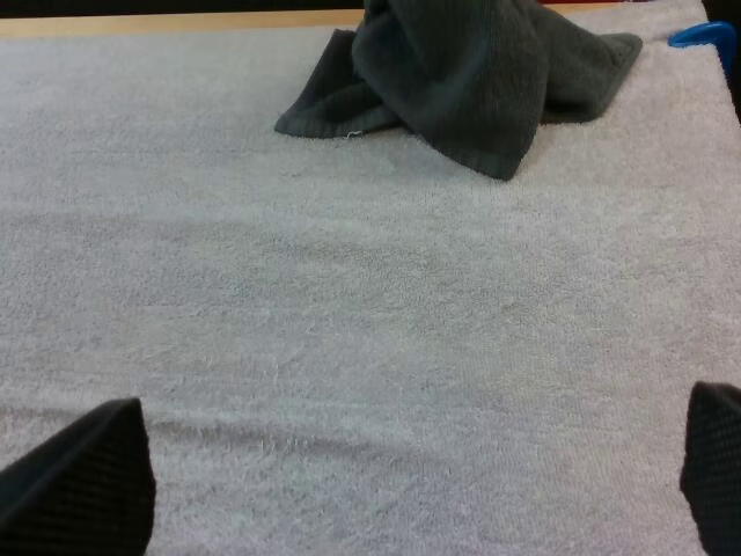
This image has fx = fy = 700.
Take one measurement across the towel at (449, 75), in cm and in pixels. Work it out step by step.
Actual span: about 22.6 cm
Opposite edges: (327, 49), (606, 108)
Span in pixels = sqrt((606 - 327)^2 + (108 - 49)^2) = 285 px
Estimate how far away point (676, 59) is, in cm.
57.4
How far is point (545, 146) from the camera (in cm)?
51.8
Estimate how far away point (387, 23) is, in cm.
51.7
